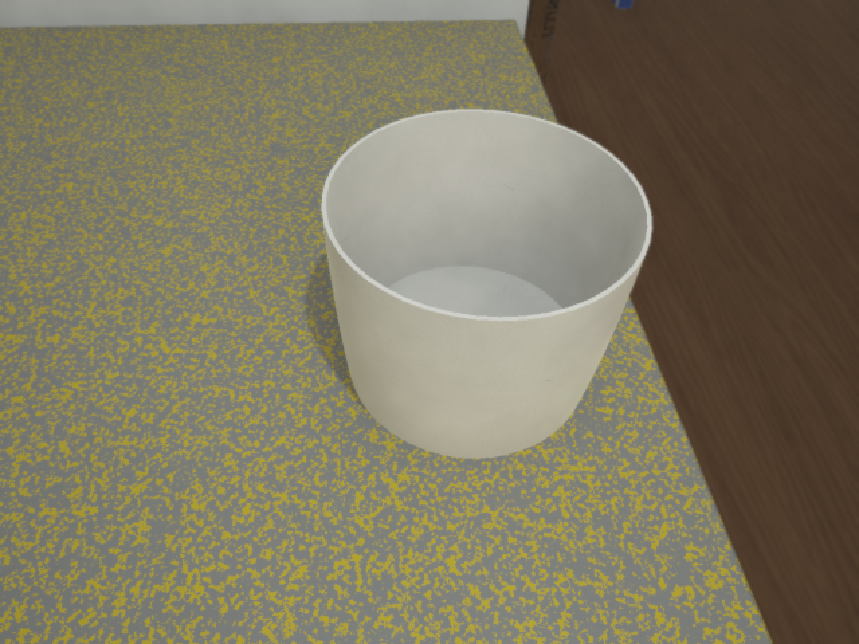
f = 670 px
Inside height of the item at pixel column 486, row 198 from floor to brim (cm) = 8
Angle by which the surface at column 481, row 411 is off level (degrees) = 87
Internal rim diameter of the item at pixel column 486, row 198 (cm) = 11
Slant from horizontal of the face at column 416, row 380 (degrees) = 88
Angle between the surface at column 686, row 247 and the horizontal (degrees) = 0
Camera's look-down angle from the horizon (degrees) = 49
